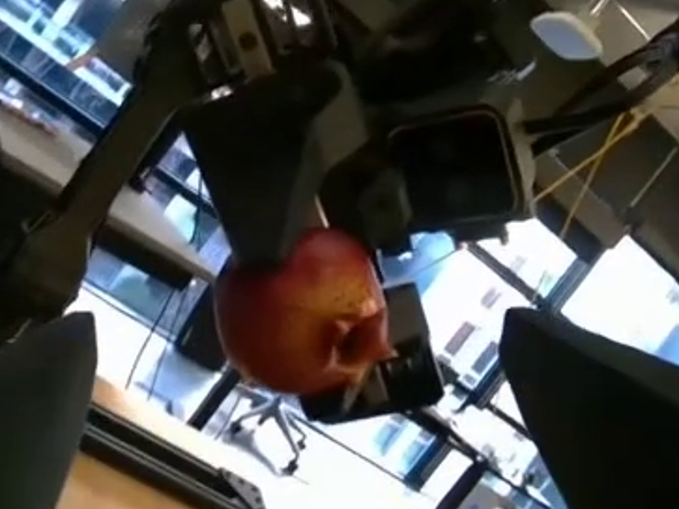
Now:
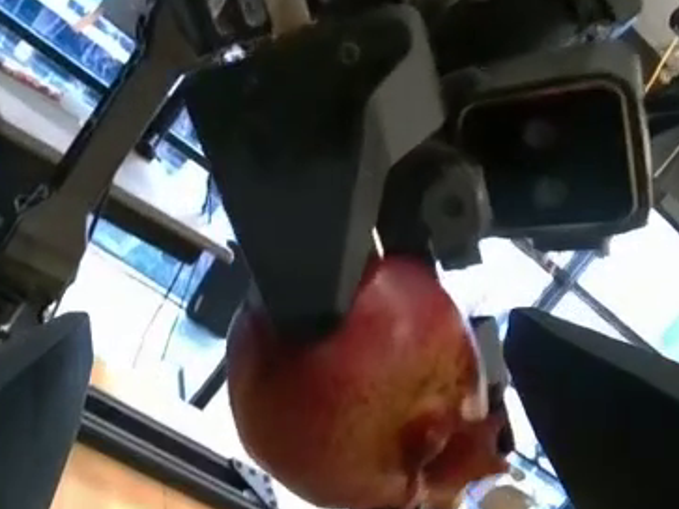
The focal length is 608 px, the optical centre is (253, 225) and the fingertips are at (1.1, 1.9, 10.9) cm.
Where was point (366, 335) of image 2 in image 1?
[300, 272]
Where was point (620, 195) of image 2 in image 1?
[506, 195]
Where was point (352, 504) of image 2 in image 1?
[294, 384]
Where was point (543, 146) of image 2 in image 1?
[446, 159]
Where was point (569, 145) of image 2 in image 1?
[467, 158]
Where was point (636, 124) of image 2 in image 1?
[509, 141]
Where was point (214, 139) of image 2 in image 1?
[212, 153]
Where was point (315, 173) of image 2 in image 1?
[271, 173]
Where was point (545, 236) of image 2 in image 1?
[459, 227]
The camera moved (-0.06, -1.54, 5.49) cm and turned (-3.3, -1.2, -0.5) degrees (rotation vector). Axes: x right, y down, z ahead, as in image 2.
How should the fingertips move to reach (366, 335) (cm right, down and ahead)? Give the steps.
Match in image 1: (300, 272)
Lens distortion: small
Corrected for the turn = (300, 272) rotated by (3.3, 1.2, 0.5) degrees = (312, 237)
Parallax in y = 237 - 335 = -98 px
Pixels from centre = 237 - 225 = 12 px
Depth = (focal length * move down - pixels from centre * move ahead) / parallax = (608 * (-1.54) - 12 * 5.49) / (-98) = (-936.32 - 65.88) / (-98) = -1002.2 / (-98) = 10.2 cm
Right of the camera = (x - centre x) * depth / focal length = (366 - 253) * 10.2 / 608 = 1.9 cm
Down from the camera = (y - centre y) * depth / focal length = (335 - 225) * 10.2 / 608 = 1.8 cm
Offset = (right, down, depth) - fingertips = (1.9, 1.8, 10.2) - (1.1, 1.9, 10.9) = (0.8, -0.1, -0.7) cm
Between the fingers? yes
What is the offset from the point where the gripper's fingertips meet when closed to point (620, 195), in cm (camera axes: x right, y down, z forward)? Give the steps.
Match in image 1: (506, 195)
Lens distortion: small
Corrected for the turn = (506, 195) rotated by (3.3, 1.2, 0.5) degrees = (523, 162)
Parallax in x = 523 - 620 = -97 px
Pixels from centre = 523 - 253 = 270 px
Depth = (focal length * move right - pixels from centre * move ahead) / parallax = (608 * (-0.06) - 270 * 5.49) / (-97) = (-36.48 - 1482.3) / (-97) = -1518.78 / (-97) = 15.7 cm
Right of the camera = (x - centre x) * depth / focal length = (620 - 253) * 15.7 / 608 = 9.5 cm
Down from the camera = (y - centre y) * depth / focal length = (195 - 225) * 15.7 / 608 = -0.8 cm
Offset = (right, down, depth) - fingertips = (9.5, -0.8, 15.7) - (1.1, 1.9, 10.9) = (8.4, -2.7, 4.8) cm
Between the fingers? no
